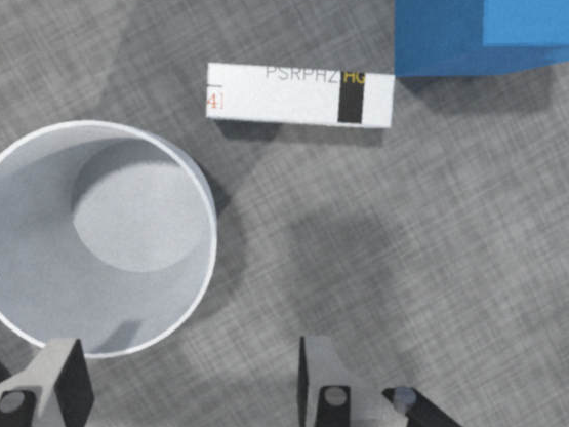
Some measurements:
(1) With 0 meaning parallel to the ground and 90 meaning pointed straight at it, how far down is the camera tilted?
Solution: 78°
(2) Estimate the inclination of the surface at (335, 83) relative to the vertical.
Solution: 90°
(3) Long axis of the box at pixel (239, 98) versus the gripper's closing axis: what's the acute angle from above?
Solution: 3°
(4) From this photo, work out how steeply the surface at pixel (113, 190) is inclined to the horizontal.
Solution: 0°
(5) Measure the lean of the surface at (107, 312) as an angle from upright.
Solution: 5°
